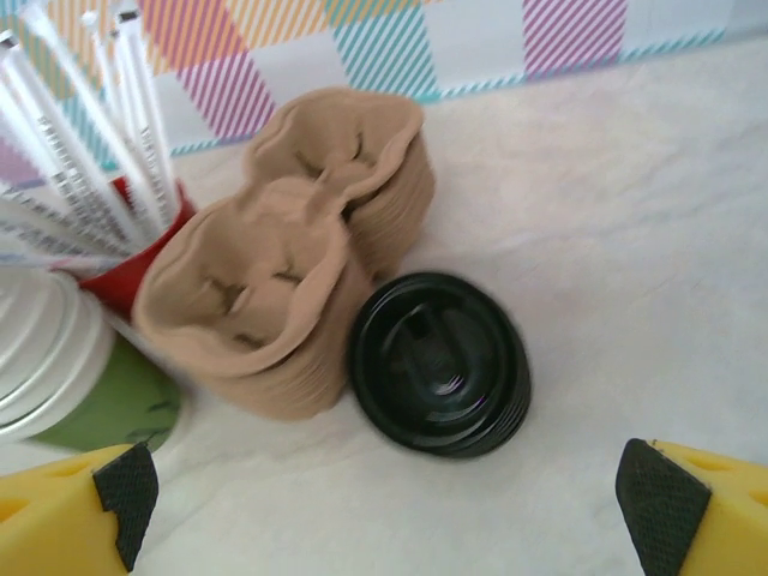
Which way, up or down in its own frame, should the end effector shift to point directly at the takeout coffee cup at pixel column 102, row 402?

down

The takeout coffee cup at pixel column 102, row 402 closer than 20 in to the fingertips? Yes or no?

yes

